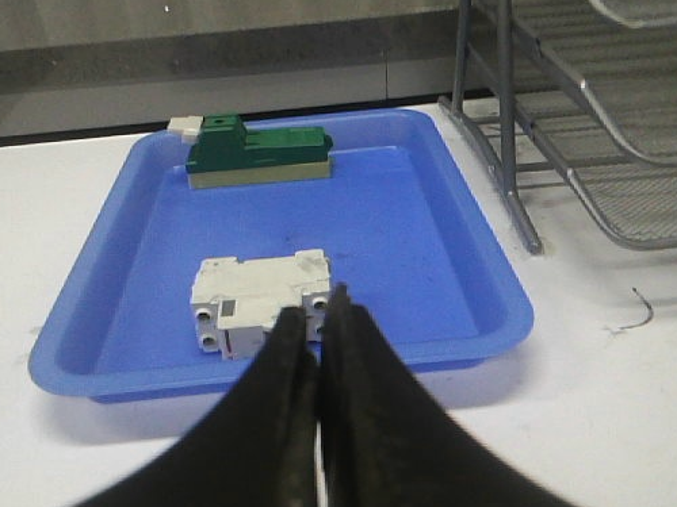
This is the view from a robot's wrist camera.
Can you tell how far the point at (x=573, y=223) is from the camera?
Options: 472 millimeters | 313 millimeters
472 millimeters
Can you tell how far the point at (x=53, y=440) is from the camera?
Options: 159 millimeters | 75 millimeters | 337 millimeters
337 millimeters
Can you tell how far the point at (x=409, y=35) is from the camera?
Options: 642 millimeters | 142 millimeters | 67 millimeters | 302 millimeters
642 millimeters
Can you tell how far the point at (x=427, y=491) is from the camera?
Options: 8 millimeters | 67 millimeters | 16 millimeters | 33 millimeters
67 millimeters
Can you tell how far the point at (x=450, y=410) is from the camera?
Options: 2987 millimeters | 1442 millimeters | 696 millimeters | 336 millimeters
336 millimeters
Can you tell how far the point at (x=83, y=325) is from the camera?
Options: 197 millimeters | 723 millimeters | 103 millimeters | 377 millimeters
377 millimeters
